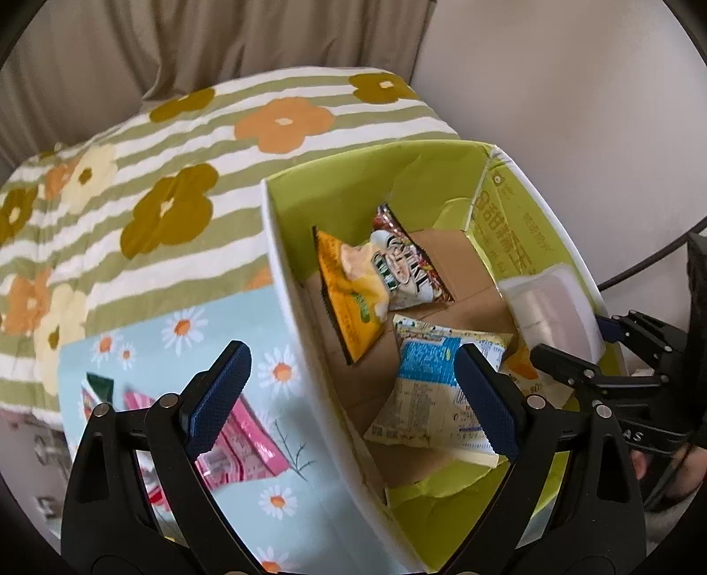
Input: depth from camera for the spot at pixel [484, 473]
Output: 19.1 cm.
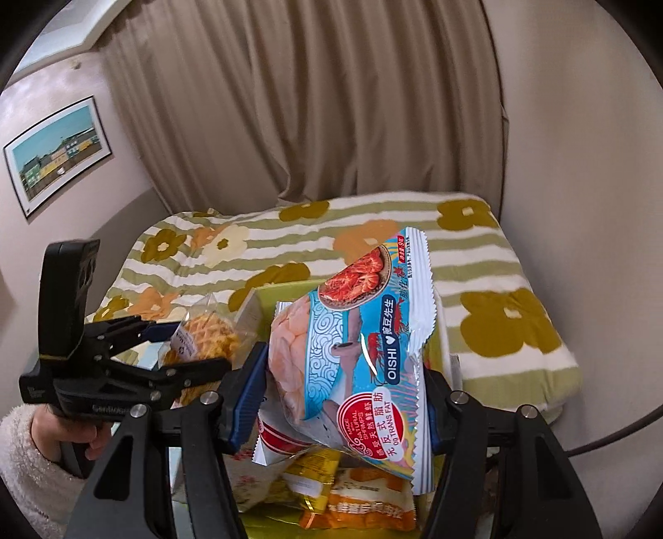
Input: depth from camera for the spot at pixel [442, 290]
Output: 62.9 cm.
